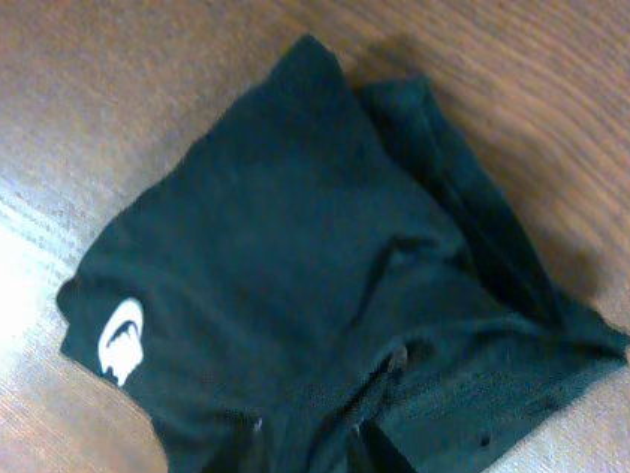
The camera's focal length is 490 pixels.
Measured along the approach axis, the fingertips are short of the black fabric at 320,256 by 3.2 in.
